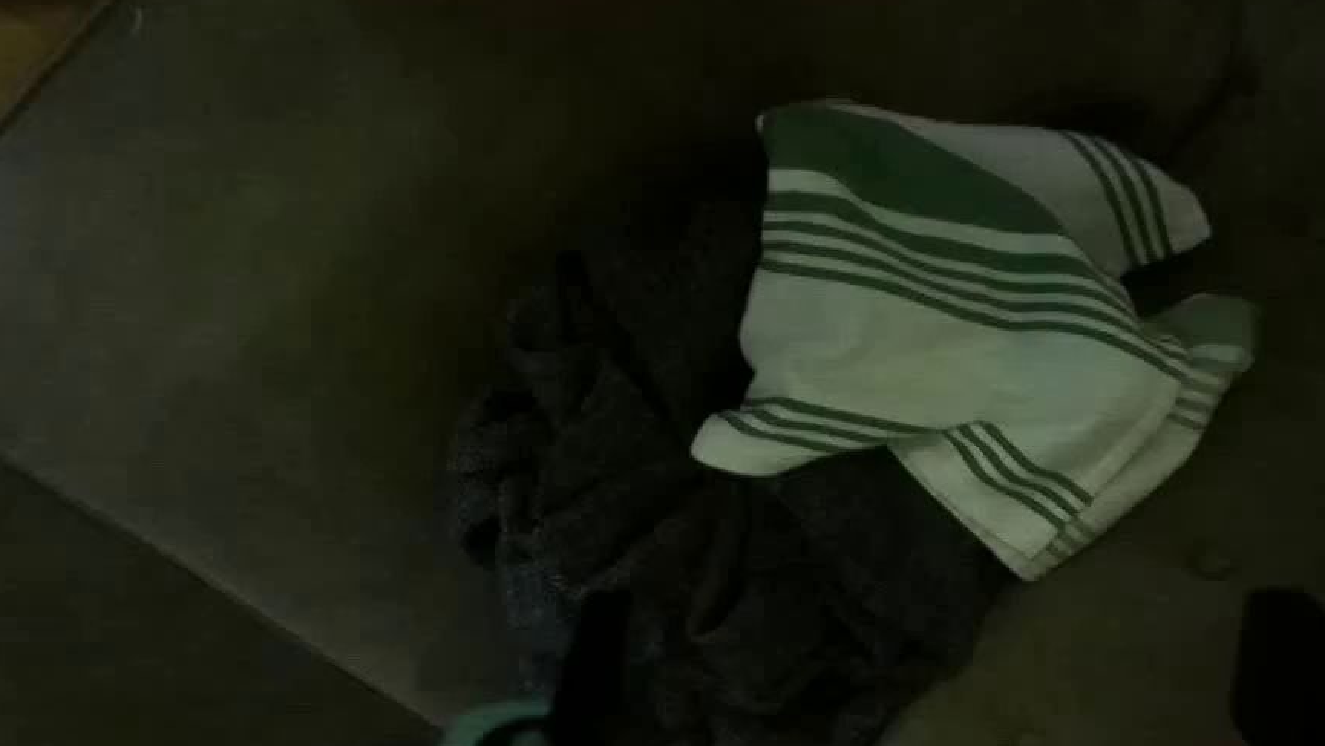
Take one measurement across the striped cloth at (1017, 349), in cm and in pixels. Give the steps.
True span ≈ 30.1 cm
Edges: (750, 295), (1224, 392)
Apparent span = √((1224 - 750)² + (392 - 295)²) = 484 px
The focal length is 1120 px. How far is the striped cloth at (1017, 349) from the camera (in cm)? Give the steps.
Distance from the camera = focal length × true span / apparent span = 1120 × 30.1 / 484 = 69.7 cm
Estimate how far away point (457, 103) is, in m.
0.66
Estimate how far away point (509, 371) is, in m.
0.67
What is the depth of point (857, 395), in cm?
64.7
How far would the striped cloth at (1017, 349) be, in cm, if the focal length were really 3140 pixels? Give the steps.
Distance from the camera = focal length × true span / apparent span = 3140 × 30.1 / 484 = 195.3 cm
